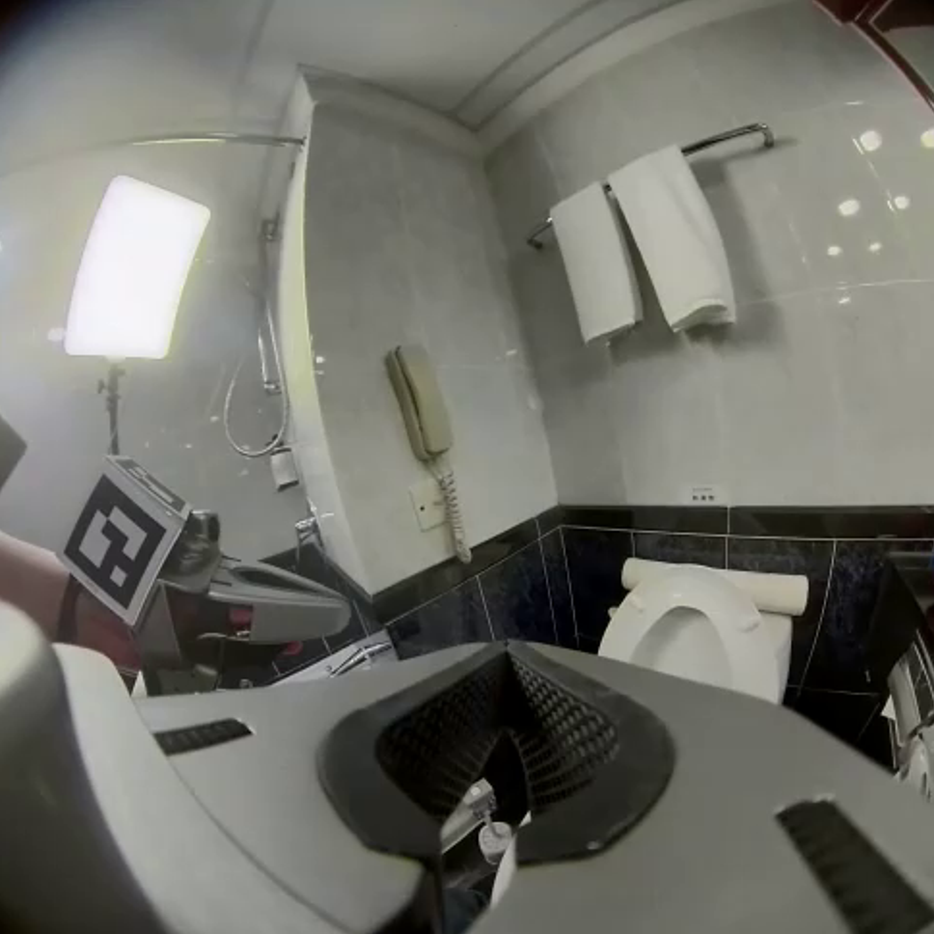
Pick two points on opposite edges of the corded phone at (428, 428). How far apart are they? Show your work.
Actual size ≈ 35.8 cm
Endpoints: (402, 347), (462, 528)
Size in pixels = √((462 − 402)² + (528 − 347)²) = 191 px
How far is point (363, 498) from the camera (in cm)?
48.2
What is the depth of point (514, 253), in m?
0.724
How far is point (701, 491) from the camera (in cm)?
57.7
